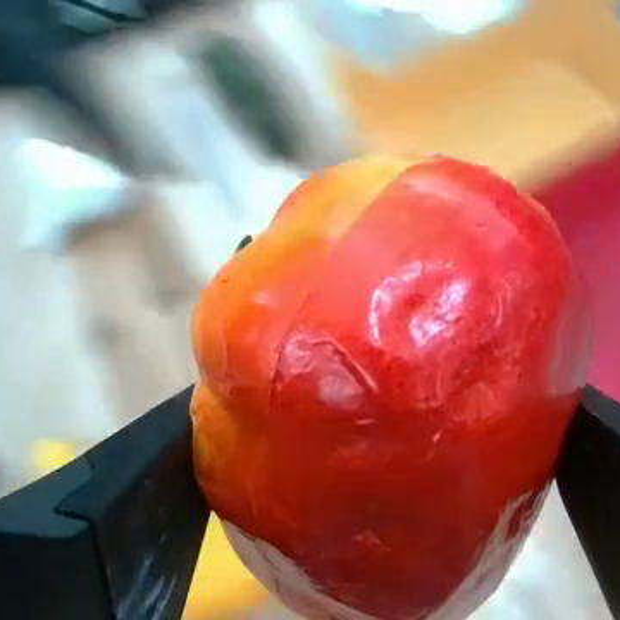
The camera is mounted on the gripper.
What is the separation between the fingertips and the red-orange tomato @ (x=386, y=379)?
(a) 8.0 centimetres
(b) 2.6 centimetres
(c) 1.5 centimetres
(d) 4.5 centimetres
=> d
